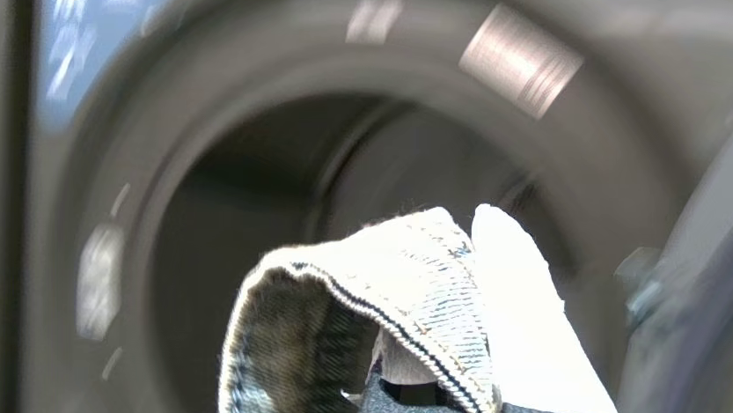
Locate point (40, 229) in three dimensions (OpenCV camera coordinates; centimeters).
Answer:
(-30.4, 2.3, 56.3)

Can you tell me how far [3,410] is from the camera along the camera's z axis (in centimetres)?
60.7

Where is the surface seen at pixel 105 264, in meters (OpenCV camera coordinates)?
(-0.233, 0.053, 0.531)

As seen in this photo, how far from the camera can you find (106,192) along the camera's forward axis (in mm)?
528

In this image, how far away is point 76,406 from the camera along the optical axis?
20.99 inches

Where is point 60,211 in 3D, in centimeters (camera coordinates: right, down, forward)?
(-28.1, 0.6, 55.4)

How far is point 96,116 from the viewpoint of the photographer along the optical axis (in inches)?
21.26

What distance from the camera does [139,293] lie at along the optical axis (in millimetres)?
523

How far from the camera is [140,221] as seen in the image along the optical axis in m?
0.520

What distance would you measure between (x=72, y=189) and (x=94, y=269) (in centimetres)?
7.7

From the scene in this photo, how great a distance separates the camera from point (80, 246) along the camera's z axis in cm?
53.9

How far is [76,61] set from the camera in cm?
54.1

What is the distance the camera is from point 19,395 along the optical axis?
1.980 feet
